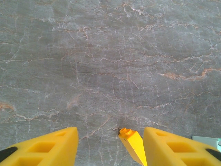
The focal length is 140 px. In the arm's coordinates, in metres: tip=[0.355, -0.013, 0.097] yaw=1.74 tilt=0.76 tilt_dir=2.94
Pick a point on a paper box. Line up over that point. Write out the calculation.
Paper box: pixel (209, 139)
Where the gripper would land: (88, 126)
Gap right in the picture ≈ 0.173 m
Gap up in the picture ≈ -0.022 m
Picture right, in the arm's axes = (cos(yaw), sin(yaw)) = (cos(1.74), sin(1.74)) = (-0.168, 0.986)
Picture up, in the arm's axes = (-sin(yaw), cos(yaw)) = (-0.986, -0.168)
Move = gap right · picture right + gap up · picture up = 0.173 · (-0.168, 0.986) + (-0.022) · (-0.986, -0.168) = (-0.007, 0.174) m
New position = tip + move = (0.355, -0.013) + (-0.007, 0.174) = (0.348, 0.161) m
Length of the move = √((-0.007)² + 0.174²) = 0.174 m
Lined up before moving (within 0.02 m)? 0.174 ≥ 0.02, so no
